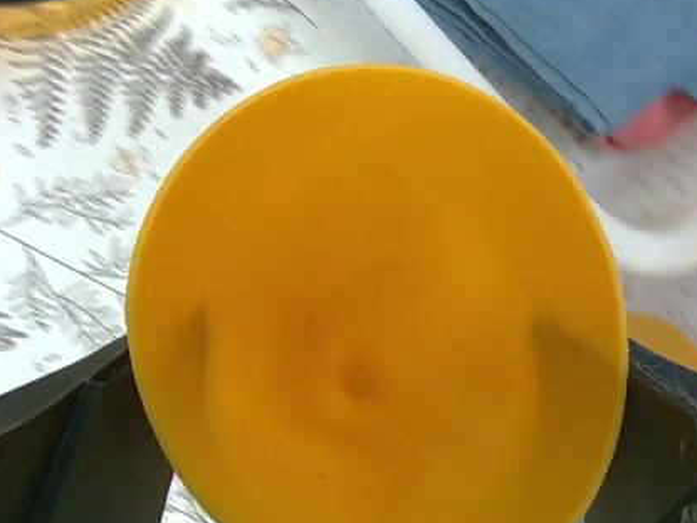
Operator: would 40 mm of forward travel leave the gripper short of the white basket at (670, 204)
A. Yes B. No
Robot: A
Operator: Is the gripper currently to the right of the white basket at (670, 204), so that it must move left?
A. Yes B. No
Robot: B
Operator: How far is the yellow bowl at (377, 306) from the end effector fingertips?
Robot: 1.8 cm
